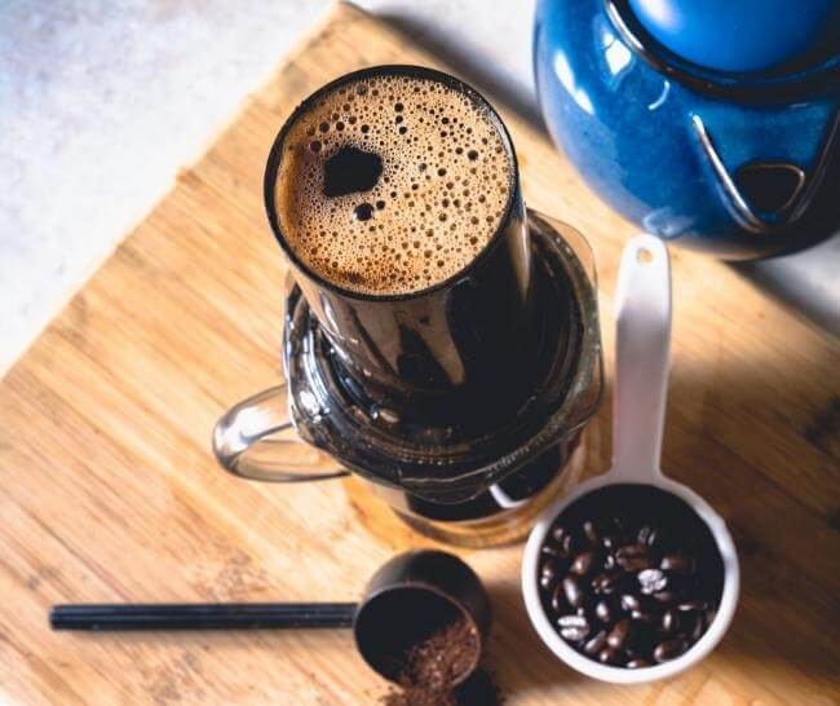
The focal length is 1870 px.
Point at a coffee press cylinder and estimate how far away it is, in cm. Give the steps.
Pixel: (440, 320)
Edge pixels: (349, 74), (476, 428)
Size in the image = √((476 - 349)² + (428 - 74)²) = 376 px
Real size ≈ 10.2 cm
Depth = focal length × real size / size in the image = 1870 × 10.2 / 376 = 50.7 cm
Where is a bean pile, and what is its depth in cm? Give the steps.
Pixel: (630, 576)
Edge pixels: (556, 520), (704, 631)
Size in the image = √((704 - 556)² + (631 - 520)²) = 185 px
Real size ≈ 5.9 cm
Depth = focal length × real size / size in the image = 1870 × 5.9 / 185 = 59.6 cm
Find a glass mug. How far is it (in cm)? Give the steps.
Pixel: (434, 373)
Edge pixels: (248, 477), (589, 264)
Size in the image = √((589 - 248)² + (477 - 264)²) = 402 px
Real size ≈ 11.9 cm
Depth = focal length × real size / size in the image = 1870 × 11.9 / 402 = 55.4 cm
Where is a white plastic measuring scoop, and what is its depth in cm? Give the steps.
Pixel: (639, 453)
Edge pixels: (627, 682), (646, 235)
Size in the image = √((646 - 627)² + (682 - 235)²) = 447 px
Real size ≈ 14.3 cm
Depth = focal length × real size / size in the image = 1870 × 14.3 / 447 = 59.8 cm
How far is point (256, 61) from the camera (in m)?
0.769
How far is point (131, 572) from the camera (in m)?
0.637
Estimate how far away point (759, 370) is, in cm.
63.2
